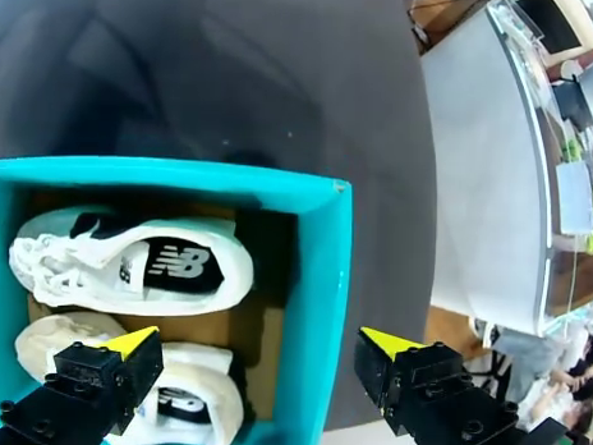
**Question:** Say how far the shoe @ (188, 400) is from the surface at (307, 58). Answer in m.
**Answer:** 0.471 meters

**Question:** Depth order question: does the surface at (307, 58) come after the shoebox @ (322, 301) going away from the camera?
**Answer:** Yep

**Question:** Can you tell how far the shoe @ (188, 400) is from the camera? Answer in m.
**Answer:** 0.229 meters

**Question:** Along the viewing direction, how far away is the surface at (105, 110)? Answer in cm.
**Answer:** 26.7 centimeters

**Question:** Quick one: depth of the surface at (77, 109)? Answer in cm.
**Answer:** 25.5 centimeters

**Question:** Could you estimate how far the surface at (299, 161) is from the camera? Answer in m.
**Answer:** 0.333 meters

